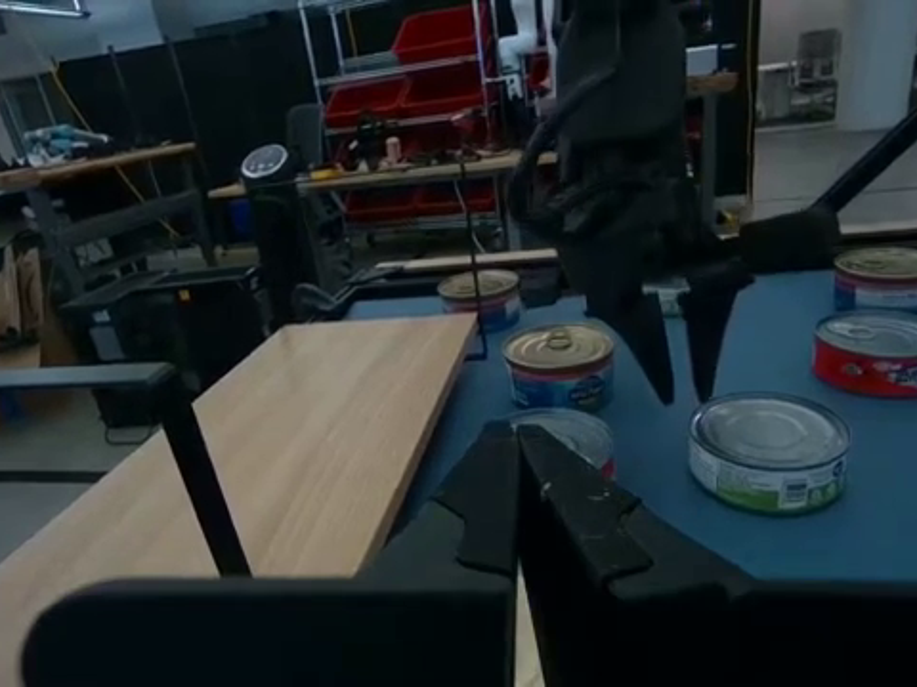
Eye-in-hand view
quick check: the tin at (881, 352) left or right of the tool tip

right

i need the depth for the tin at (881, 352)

about 41.5 centimetres

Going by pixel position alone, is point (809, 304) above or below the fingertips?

above

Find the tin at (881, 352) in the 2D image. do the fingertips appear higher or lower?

lower

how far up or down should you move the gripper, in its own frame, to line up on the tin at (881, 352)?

down by 8.8 centimetres

